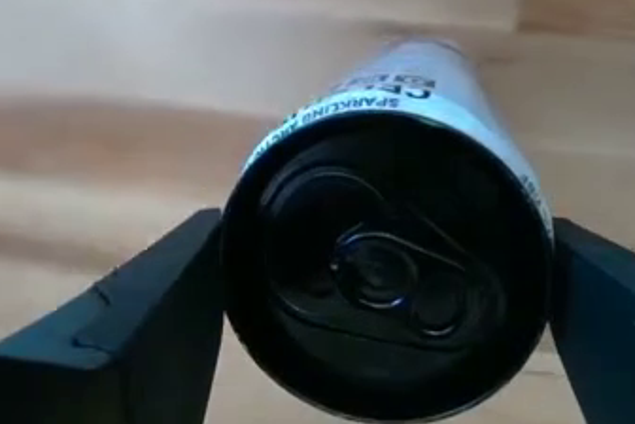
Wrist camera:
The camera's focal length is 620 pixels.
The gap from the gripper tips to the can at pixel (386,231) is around 1.5 cm.
